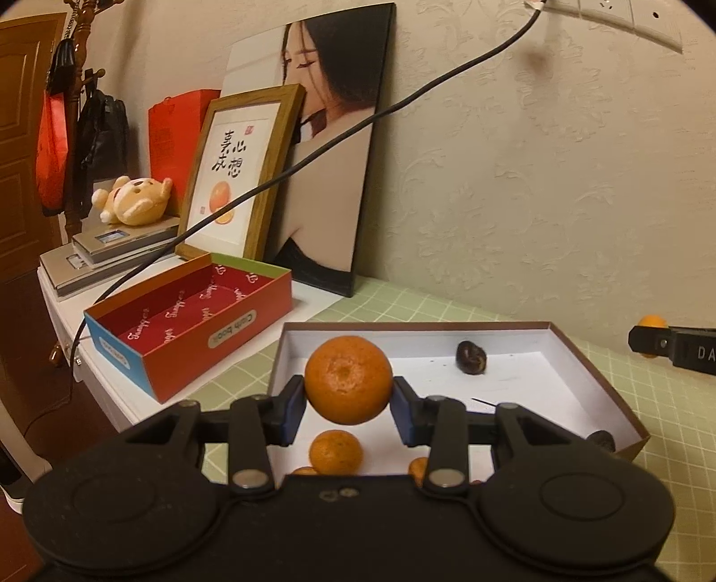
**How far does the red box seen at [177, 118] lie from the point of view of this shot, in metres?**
0.594 metres

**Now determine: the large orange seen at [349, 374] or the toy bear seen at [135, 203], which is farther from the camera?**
the toy bear

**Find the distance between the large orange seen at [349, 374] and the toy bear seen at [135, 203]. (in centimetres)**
72.6 centimetres

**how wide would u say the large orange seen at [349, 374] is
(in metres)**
0.038 metres

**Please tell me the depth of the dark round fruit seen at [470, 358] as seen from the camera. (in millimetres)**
340 millimetres

